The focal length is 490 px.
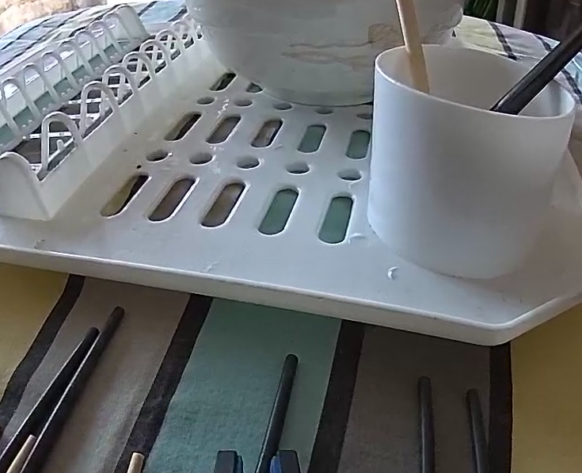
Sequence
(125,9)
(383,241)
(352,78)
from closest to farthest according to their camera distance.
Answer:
(383,241)
(352,78)
(125,9)

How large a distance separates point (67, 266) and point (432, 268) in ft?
0.417

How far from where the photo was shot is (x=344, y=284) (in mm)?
154

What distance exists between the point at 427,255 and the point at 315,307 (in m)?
0.043

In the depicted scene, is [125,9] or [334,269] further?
[125,9]

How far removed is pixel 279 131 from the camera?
24.7 cm

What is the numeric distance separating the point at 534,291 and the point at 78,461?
15.3 centimetres

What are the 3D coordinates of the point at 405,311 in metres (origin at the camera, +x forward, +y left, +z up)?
(0.138, -0.033, -0.021)

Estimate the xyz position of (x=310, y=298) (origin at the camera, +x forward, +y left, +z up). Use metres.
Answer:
(0.144, -0.006, -0.018)

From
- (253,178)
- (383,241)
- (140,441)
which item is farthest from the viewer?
(253,178)

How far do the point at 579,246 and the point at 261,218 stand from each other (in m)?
0.123

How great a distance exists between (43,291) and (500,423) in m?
0.168

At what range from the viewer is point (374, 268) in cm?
16.2

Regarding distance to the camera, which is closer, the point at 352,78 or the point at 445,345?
the point at 445,345

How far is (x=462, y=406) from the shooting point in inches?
5.32

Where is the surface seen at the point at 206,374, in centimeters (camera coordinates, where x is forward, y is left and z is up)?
(14.2, 2.6, -4.1)

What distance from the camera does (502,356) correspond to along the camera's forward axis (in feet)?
0.488

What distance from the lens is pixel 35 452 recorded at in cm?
11.8

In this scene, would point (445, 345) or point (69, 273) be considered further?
point (69, 273)

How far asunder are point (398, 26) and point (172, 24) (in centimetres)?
26.6

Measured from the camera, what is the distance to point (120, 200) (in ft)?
0.662

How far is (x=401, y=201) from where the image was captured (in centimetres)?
15.7

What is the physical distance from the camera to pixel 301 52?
0.219m
